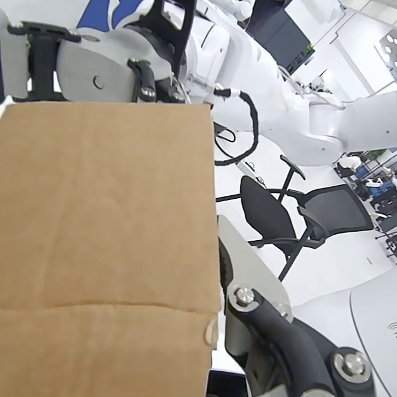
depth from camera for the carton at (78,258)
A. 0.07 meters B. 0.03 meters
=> A. 0.07 meters
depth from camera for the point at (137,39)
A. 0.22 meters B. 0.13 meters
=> A. 0.22 meters
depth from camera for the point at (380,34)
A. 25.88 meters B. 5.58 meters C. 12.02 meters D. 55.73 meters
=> B. 5.58 meters
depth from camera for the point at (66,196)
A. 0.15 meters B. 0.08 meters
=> B. 0.08 meters
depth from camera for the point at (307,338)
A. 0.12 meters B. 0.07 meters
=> B. 0.07 meters
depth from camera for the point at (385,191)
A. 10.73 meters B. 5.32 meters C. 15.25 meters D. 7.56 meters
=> B. 5.32 meters
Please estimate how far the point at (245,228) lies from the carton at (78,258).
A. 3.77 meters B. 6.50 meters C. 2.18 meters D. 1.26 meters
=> C. 2.18 meters
